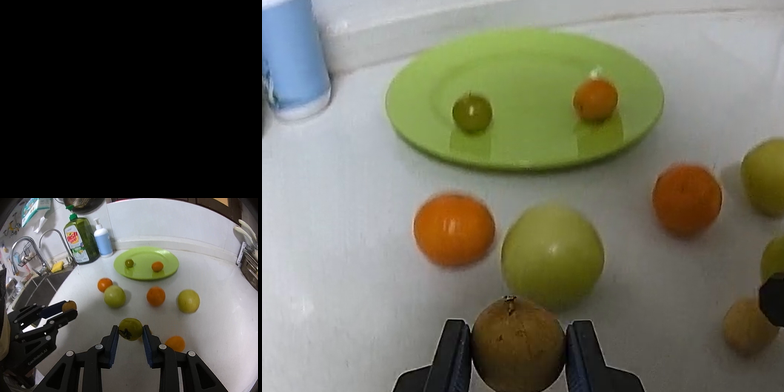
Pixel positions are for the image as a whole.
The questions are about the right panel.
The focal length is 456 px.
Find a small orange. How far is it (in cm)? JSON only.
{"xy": [595, 100], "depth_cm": 31.7}
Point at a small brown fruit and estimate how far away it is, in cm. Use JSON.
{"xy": [517, 356], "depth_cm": 10.9}
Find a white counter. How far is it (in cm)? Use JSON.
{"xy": [264, 293], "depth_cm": 23.1}
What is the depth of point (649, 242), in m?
0.254
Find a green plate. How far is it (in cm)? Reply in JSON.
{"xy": [524, 153], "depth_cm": 29.6}
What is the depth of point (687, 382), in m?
0.191
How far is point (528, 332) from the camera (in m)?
0.111
